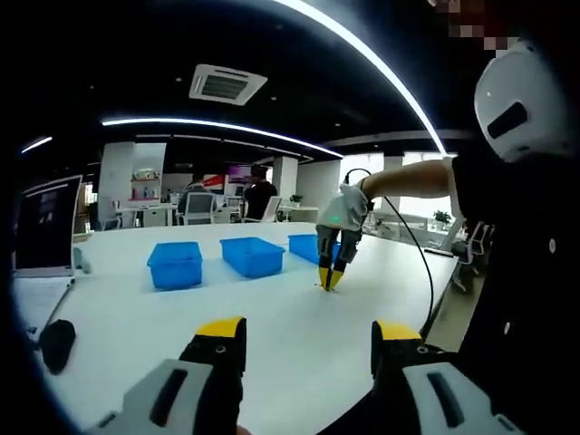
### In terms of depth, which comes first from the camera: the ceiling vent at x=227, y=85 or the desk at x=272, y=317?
The desk

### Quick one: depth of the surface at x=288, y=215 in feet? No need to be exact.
12ft

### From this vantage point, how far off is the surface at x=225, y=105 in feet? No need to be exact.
8ft

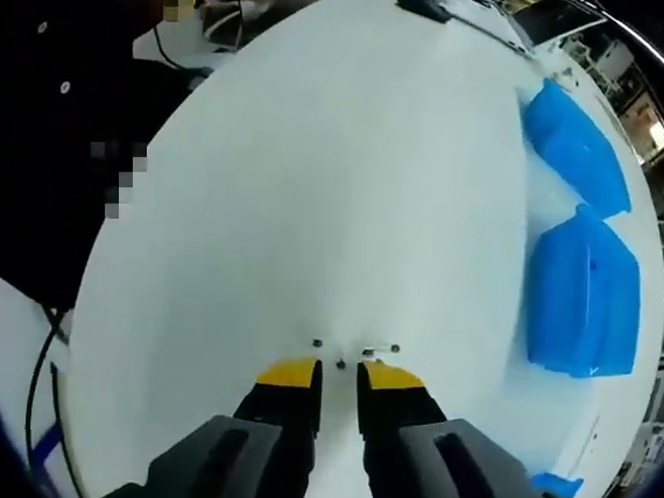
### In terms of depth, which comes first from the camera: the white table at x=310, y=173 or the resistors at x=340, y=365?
The resistors

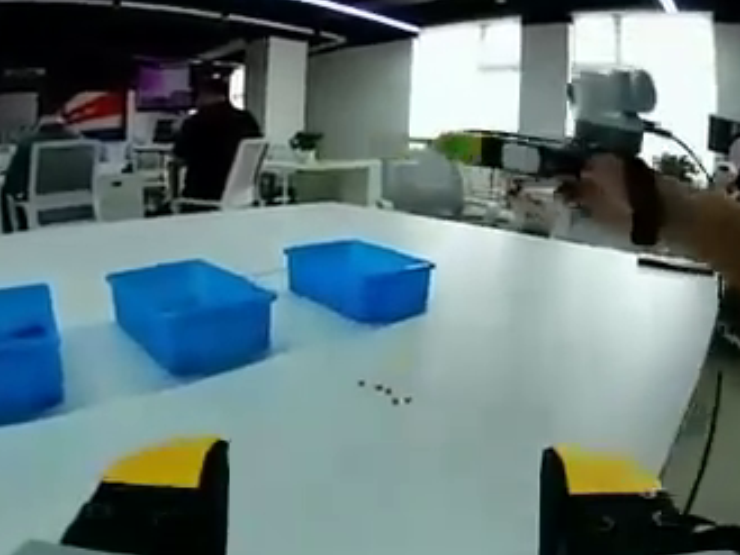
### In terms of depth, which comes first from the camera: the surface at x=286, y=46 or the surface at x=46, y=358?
The surface at x=46, y=358

